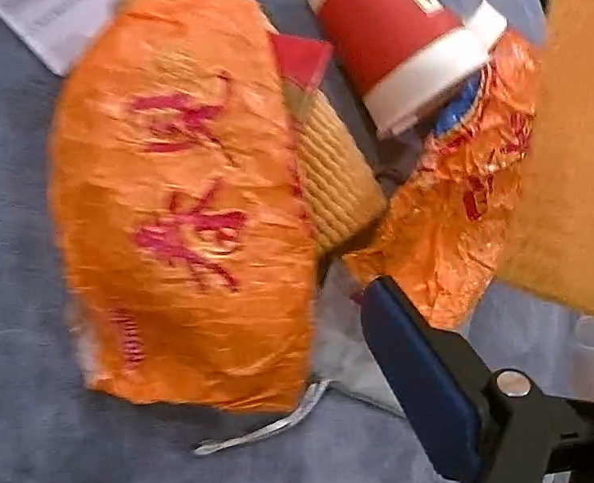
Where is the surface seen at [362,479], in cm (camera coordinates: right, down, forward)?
(3.6, 10.9, 20.8)

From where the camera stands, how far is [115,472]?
0.158m

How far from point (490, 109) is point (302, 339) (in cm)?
11.5

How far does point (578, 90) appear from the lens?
0.139 m

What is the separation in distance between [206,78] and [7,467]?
0.151 metres

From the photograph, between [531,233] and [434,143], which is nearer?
[531,233]

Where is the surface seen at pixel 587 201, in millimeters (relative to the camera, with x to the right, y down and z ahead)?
(93, -7, 137)

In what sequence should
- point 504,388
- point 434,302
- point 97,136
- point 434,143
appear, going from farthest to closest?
point 434,302 > point 434,143 > point 97,136 > point 504,388

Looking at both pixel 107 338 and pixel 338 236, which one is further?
pixel 338 236

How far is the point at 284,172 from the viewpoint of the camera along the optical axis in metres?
0.151

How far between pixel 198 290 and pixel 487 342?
18.5cm

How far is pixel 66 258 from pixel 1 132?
2.27 inches

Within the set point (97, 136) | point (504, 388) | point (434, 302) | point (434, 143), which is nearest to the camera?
point (504, 388)

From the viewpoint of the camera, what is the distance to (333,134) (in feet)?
0.659

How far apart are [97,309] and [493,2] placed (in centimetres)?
35.6

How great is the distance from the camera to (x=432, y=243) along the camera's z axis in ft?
0.666

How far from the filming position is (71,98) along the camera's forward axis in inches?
5.75

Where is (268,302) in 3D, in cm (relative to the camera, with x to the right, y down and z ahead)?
(-0.8, 1.8, 14.9)

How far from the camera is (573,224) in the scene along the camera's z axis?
5.46 inches

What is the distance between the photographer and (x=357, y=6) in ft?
0.666

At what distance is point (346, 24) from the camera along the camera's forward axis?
0.209m

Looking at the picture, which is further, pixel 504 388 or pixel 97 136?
pixel 97 136

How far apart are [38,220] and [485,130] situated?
0.573 feet
